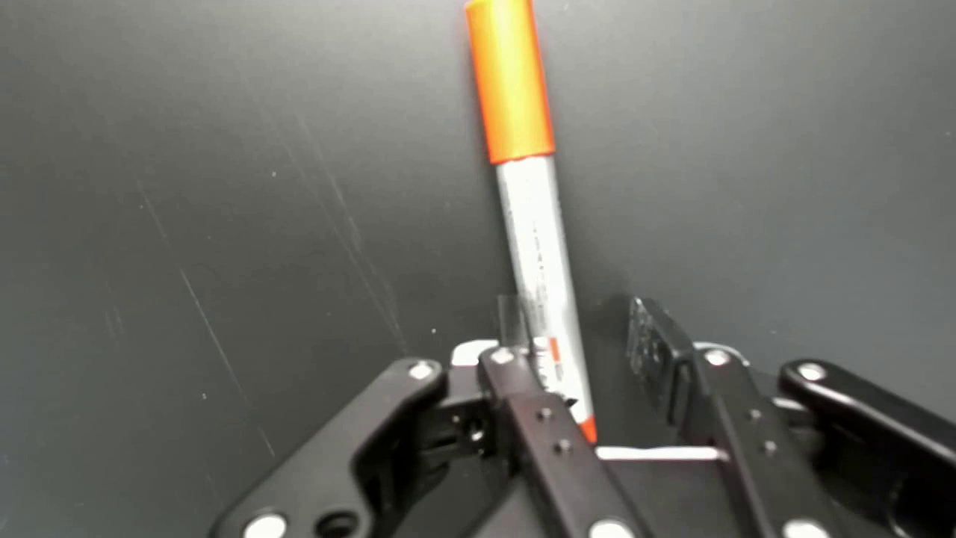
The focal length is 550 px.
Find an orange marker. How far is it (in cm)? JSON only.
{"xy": [509, 73], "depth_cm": 14.9}
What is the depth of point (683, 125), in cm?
16.7
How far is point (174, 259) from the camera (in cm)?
18.1
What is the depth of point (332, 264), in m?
0.179
